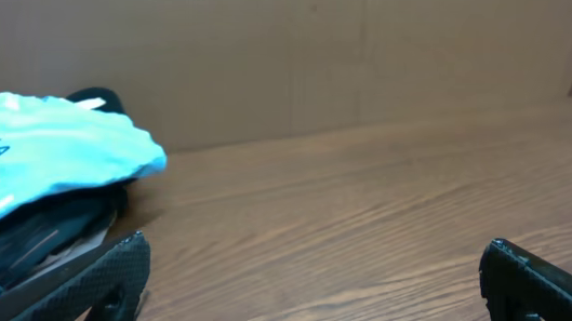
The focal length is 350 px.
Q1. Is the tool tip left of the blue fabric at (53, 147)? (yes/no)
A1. no

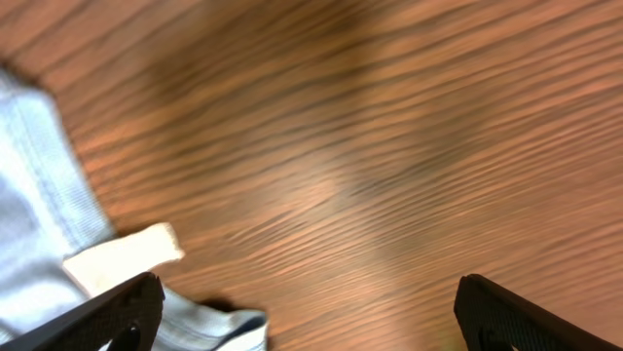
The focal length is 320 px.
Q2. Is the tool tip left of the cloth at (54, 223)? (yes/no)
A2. no

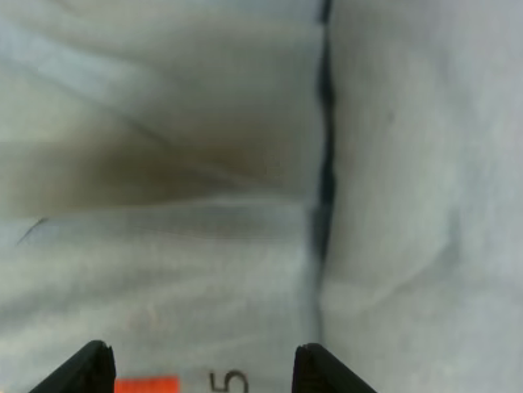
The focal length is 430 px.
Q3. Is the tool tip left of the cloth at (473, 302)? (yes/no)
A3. yes

